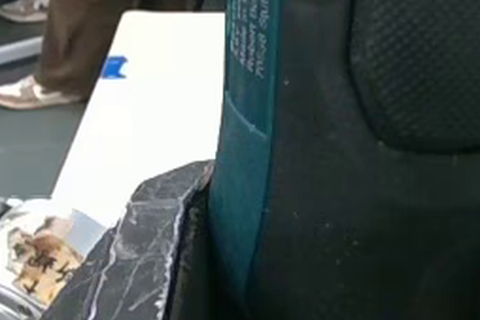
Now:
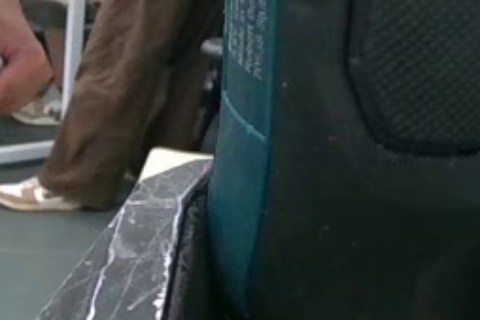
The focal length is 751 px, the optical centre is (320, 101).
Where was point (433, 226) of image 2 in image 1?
on the gripper
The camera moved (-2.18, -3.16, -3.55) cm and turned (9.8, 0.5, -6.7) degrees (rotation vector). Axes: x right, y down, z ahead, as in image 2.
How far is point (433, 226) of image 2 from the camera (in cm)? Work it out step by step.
Match in image 1: it moves with the camera, so can't triangulate
Depth ≈ 7.0 cm
